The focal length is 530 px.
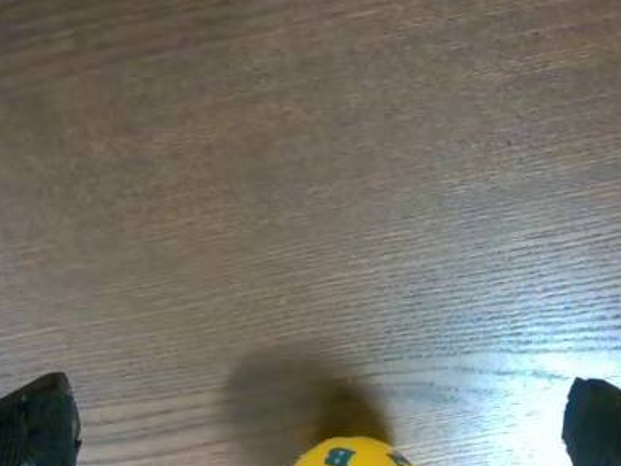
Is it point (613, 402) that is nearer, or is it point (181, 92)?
point (613, 402)

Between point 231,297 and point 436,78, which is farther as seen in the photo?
point 231,297

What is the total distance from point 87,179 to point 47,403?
147 millimetres

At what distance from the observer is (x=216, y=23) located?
0.202 meters

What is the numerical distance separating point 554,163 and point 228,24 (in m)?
0.143

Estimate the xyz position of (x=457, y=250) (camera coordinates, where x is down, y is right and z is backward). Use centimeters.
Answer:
(0.7, 6.2, -22.0)

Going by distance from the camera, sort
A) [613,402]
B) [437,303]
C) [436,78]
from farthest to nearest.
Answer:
[437,303] > [436,78] > [613,402]

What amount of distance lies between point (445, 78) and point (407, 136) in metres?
0.027

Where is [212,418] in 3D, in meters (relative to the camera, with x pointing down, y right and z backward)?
(0.083, -0.044, -0.240)

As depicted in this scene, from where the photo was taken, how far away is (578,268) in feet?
0.723

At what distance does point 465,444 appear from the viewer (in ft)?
0.790

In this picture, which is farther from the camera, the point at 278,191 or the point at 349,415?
the point at 349,415

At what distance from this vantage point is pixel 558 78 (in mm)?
203

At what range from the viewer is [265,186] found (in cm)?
21.6

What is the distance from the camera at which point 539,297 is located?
0.224m

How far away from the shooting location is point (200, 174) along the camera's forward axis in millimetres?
215

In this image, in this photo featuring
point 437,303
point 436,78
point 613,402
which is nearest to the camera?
point 613,402

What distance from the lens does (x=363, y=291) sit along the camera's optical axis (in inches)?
8.86

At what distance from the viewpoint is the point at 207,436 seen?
0.242 metres

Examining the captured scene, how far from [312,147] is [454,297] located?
0.290 ft

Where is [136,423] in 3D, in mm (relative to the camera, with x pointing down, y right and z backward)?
(86, -78, -242)

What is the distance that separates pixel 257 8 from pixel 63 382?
157mm

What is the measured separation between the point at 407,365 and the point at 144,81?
16.3cm
